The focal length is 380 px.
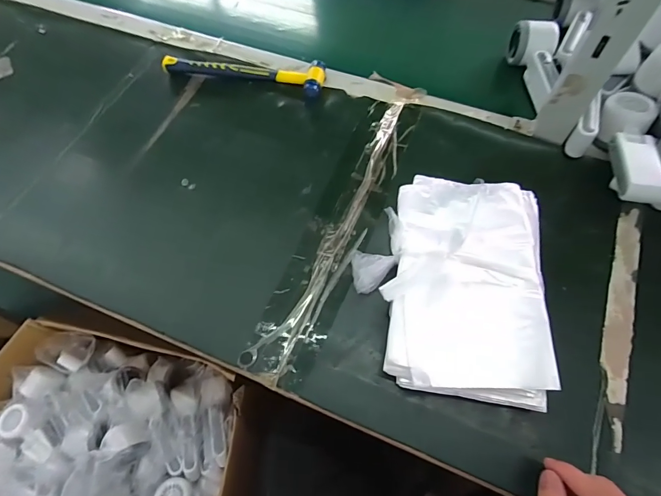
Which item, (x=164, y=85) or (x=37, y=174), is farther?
(x=164, y=85)

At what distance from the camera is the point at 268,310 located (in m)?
0.42

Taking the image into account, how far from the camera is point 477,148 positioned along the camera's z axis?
18.50 inches

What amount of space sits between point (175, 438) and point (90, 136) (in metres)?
0.50

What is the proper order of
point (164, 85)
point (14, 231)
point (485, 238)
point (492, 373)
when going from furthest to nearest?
point (164, 85), point (14, 231), point (485, 238), point (492, 373)

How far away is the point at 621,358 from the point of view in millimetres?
364

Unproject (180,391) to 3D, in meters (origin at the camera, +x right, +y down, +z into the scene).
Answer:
(-0.280, 0.271, 0.726)

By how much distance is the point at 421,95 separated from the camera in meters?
0.54

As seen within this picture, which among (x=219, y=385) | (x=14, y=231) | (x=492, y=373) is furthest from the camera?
(x=219, y=385)

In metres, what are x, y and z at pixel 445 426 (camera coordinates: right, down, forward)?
(0.109, 0.167, 0.348)

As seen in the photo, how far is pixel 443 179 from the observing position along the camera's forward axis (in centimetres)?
42.4

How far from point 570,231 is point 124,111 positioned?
0.63 metres

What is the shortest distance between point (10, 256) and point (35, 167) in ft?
0.45

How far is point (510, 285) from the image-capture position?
359 millimetres

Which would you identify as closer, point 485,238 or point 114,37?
point 485,238

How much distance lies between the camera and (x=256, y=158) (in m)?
0.51

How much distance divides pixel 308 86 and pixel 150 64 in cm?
26.5

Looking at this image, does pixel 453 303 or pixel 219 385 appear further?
pixel 219 385

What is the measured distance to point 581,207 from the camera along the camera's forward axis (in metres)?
0.45

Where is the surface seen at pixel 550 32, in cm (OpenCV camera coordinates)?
(31.1, -30.3, 51.4)

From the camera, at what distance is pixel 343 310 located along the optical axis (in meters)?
0.41

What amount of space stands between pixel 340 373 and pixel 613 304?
301mm

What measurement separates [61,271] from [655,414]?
0.73m
